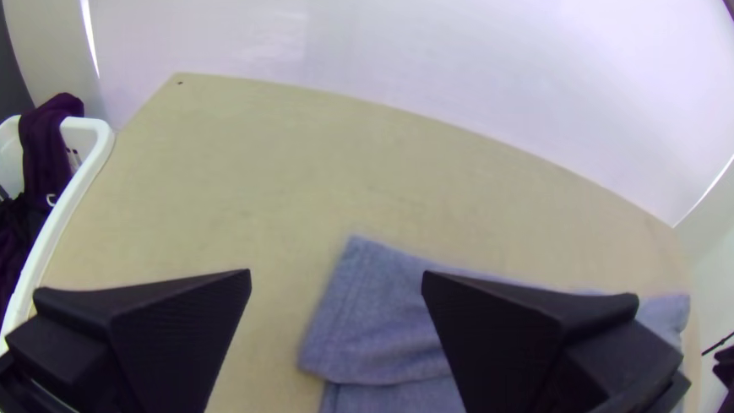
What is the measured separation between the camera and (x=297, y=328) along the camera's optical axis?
177 mm

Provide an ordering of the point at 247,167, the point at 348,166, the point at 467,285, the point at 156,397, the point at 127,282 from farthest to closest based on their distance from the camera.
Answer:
the point at 348,166, the point at 247,167, the point at 127,282, the point at 467,285, the point at 156,397

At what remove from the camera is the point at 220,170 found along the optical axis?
0.233 meters

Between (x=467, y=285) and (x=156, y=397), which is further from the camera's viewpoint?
(x=467, y=285)

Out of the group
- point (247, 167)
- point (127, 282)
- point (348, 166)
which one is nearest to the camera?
point (127, 282)

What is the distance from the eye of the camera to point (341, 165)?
0.269m

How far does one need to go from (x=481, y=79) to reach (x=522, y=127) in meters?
0.130

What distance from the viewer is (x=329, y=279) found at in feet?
0.665

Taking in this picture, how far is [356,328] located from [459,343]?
111mm

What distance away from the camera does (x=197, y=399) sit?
0.189ft

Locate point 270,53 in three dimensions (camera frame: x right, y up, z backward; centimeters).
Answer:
(-15.1, 25.0, -40.8)

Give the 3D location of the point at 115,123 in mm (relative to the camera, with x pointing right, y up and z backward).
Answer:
(-650, 220, -526)

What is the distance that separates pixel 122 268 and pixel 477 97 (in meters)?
0.521

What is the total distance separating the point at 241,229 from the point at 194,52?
406 mm

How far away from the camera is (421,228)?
0.815 feet

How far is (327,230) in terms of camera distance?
22.6cm

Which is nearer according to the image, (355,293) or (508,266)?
(355,293)

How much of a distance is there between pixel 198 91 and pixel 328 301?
28.9cm

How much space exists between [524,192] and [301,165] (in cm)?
26.0

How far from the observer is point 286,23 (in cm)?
36.7

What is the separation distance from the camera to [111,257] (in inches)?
6.32

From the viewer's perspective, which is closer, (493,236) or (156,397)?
(156,397)

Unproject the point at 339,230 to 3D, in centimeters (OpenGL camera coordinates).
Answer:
(-2.2, -1.9, -22.8)
